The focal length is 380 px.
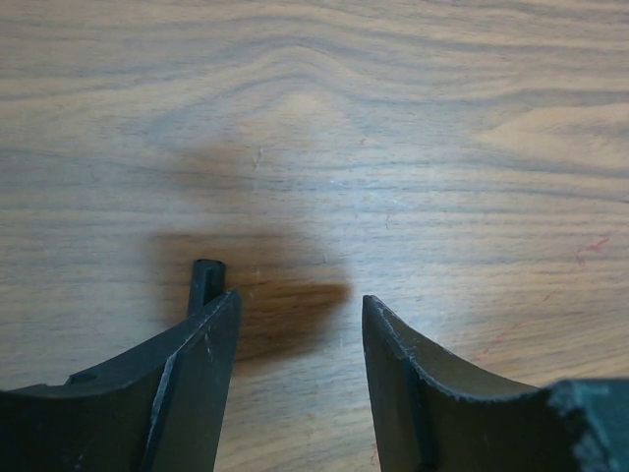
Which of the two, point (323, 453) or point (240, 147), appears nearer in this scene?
point (240, 147)

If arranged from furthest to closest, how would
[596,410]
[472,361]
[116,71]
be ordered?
[472,361]
[116,71]
[596,410]

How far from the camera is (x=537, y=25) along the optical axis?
160mm

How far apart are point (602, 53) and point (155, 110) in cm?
19.1

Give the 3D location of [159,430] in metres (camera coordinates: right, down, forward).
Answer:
(-0.031, 0.036, 0.072)

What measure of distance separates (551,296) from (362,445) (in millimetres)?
114

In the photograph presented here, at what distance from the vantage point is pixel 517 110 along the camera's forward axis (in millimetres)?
164

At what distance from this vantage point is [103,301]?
5.45 inches

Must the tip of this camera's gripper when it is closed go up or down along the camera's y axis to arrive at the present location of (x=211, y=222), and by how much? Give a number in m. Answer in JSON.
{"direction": "up", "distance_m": 0.031}

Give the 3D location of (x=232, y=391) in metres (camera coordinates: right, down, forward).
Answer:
(-0.036, 0.062, 0.154)

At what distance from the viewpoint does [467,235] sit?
0.549 feet

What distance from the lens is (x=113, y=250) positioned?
13.7 cm

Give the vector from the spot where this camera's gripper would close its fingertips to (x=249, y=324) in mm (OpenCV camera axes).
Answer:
(-20, 9, 4)

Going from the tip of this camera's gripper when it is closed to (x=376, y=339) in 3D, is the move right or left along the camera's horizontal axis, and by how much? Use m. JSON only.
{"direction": "right", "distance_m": 0.024}

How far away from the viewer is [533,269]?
178 millimetres

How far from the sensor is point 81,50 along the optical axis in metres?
0.125

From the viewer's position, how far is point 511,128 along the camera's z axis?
0.165 meters

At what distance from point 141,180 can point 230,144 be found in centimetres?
3.4

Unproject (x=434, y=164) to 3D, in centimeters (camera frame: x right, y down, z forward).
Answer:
(4.7, -3.1, 15.9)

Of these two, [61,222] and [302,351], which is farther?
[302,351]

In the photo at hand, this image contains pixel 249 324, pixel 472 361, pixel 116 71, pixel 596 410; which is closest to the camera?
pixel 596 410

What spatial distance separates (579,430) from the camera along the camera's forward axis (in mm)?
33

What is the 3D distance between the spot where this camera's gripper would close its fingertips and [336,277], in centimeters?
1.9

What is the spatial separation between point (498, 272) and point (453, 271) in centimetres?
2.3

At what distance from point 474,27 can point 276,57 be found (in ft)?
0.270

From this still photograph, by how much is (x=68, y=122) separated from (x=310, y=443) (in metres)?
0.156

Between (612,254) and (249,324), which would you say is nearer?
(249,324)
